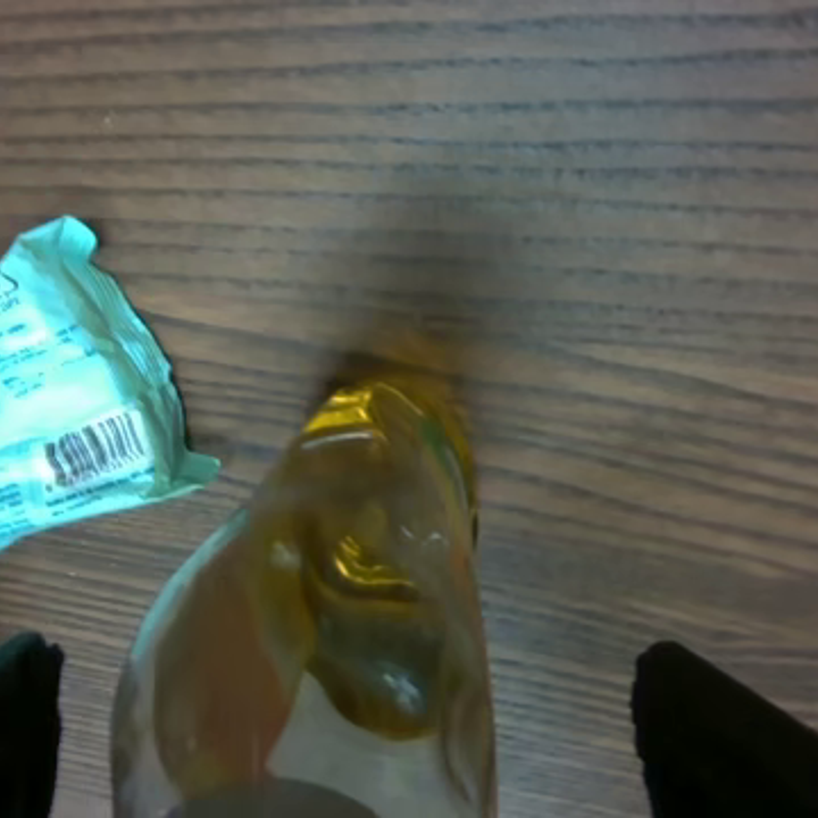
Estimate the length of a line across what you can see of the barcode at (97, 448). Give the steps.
Actual size: about 2.3 cm
Edges: (51, 465), (137, 434)
Size in pixels = sqrt((137 - 51)^2 + (465 - 434)^2) = 91 px
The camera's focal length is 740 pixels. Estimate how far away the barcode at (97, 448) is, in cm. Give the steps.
Distance = focal length * actual size / size in pixels = 740 * 2.3 / 91 = 18.7 cm
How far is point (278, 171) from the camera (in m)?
0.191
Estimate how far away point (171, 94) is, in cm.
19.0
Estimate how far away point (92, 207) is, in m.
0.197
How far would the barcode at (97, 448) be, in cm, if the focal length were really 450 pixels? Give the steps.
Distance = focal length * actual size / size in pixels = 450 * 2.3 / 91 = 11.4 cm
